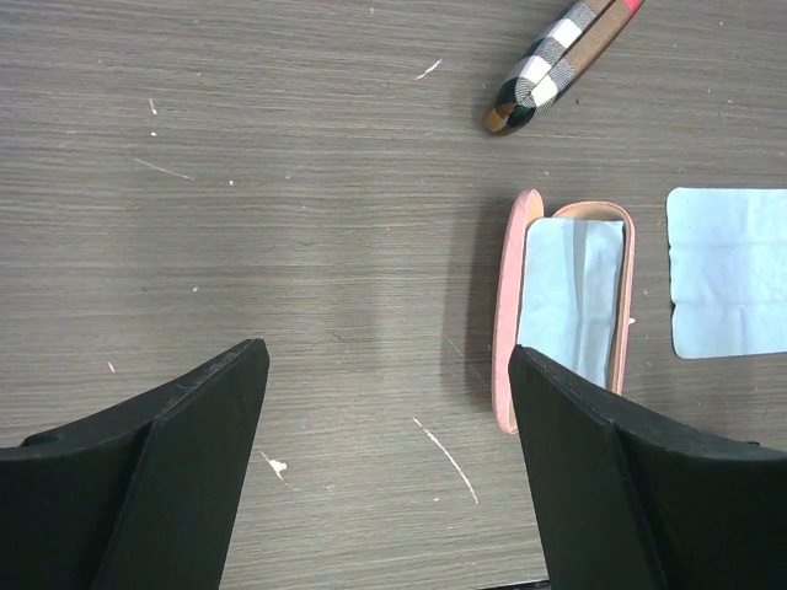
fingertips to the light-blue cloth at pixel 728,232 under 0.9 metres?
yes
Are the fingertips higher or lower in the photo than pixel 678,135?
lower
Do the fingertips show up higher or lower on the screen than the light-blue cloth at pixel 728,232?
lower
